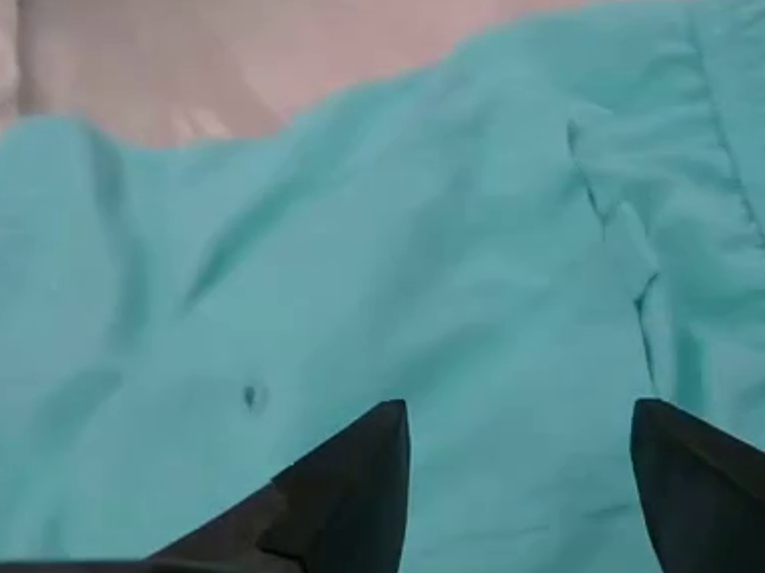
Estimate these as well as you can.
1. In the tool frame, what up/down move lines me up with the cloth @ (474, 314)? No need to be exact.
down: 3 centimetres
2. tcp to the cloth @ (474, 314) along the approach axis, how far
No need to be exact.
14 centimetres
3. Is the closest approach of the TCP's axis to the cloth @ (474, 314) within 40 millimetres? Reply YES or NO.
YES
